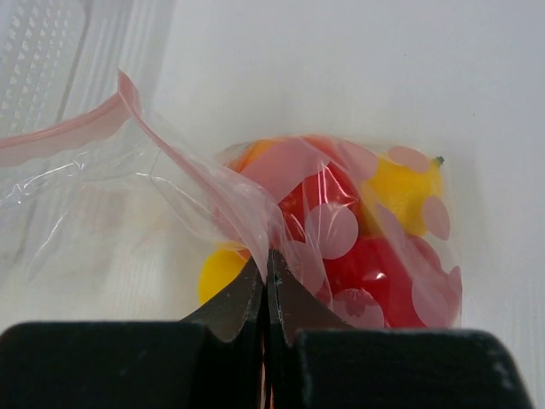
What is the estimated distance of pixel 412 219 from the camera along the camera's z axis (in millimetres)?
213

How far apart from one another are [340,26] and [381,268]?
229mm

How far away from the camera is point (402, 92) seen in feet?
0.944

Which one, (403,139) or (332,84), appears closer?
(403,139)

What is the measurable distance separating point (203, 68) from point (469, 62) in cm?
23.2

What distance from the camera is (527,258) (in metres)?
0.245

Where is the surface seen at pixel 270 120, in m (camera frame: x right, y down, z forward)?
(-0.002, -0.073, 0.304)

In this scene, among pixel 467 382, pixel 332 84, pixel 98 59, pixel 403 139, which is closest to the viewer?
pixel 467 382

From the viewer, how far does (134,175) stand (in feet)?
1.040

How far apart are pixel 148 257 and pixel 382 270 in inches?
7.85

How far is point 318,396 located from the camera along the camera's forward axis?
0.097 ft

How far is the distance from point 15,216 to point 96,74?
157 millimetres

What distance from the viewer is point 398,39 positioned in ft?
0.979

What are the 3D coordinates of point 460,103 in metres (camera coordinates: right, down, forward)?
(0.151, -0.081, 0.277)

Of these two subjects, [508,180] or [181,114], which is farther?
[181,114]

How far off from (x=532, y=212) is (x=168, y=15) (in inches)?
14.43

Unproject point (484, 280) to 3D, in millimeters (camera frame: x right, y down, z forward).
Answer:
(152, 55, 246)

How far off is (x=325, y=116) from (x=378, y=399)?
0.283 m

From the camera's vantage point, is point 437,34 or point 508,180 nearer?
point 508,180

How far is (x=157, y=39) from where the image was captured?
1.128 feet

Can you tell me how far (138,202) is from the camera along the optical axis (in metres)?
0.311

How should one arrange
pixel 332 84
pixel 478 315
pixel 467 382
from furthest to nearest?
pixel 332 84, pixel 478 315, pixel 467 382

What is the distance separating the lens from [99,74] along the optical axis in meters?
0.347
